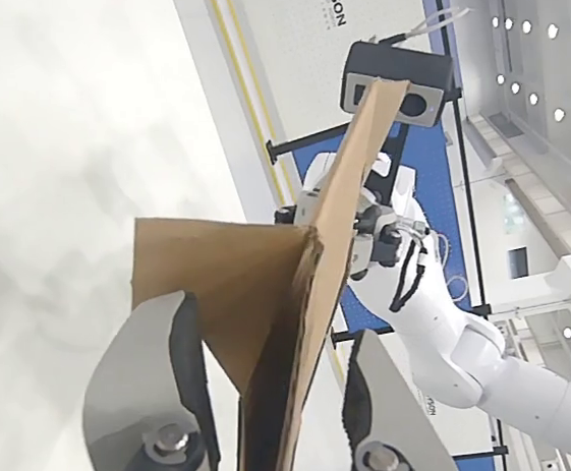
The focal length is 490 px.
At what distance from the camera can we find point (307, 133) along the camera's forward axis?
123.80 inches

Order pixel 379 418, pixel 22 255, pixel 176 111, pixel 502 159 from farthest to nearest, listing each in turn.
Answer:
pixel 502 159 > pixel 176 111 > pixel 22 255 > pixel 379 418

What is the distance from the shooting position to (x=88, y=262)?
1.250ft

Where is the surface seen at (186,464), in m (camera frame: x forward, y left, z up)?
(0.080, 0.018, -0.040)

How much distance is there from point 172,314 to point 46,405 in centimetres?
23.9

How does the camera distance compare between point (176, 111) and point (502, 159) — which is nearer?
point (176, 111)

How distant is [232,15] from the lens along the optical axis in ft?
9.879

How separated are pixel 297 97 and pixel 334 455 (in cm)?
219.8

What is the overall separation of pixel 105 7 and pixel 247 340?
475mm

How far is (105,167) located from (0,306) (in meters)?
0.183

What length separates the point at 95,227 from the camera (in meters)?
0.402

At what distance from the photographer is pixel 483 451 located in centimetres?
353.8

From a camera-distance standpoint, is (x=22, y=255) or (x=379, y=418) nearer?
(x=379, y=418)

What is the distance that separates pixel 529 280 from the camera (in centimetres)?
606.8

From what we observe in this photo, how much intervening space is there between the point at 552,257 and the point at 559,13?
2.806 m

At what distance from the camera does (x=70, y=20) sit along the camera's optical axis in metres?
0.447

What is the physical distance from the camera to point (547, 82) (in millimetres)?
6471

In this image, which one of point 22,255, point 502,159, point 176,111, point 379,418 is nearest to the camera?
point 379,418

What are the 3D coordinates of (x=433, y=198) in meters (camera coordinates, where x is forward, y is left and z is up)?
(3.051, -0.891, 0.216)

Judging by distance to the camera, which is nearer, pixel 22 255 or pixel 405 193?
pixel 22 255

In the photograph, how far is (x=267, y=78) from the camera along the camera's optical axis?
3.085m

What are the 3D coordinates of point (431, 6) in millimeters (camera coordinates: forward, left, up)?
(2747, -745, 1156)

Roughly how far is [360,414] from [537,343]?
264.65 inches
